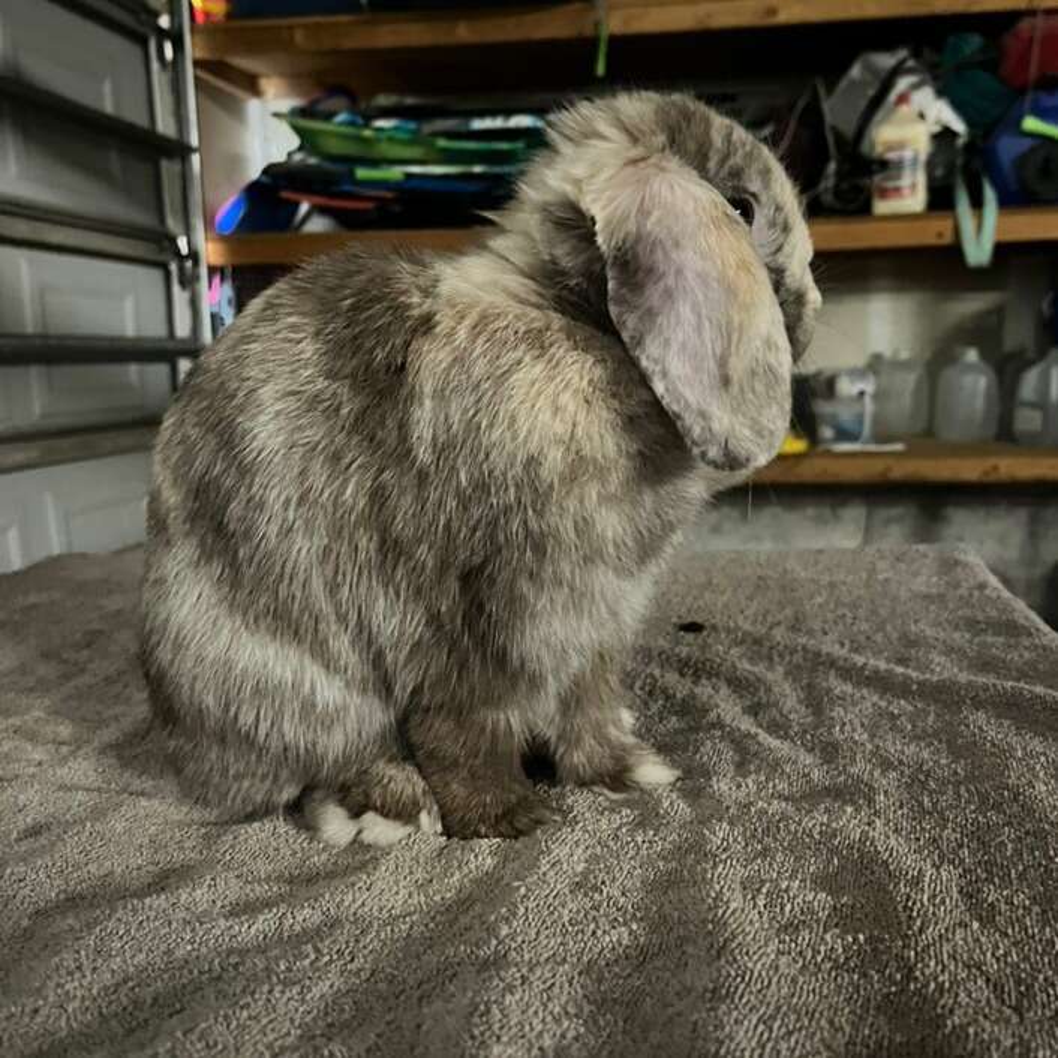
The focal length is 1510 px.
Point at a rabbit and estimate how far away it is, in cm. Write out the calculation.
Location: (471, 487)
Opposite edges: (213, 805), (753, 140)
Apparent span = √((753 - 213)² + (805 - 140)²) = 857 px
Physical span ≈ 34.0 cm
Depth = focal length × physical span / apparent span = 1510 × 34.0 / 857 = 59.9 cm
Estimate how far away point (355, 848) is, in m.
0.599
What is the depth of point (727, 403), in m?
0.573
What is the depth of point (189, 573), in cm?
61.9
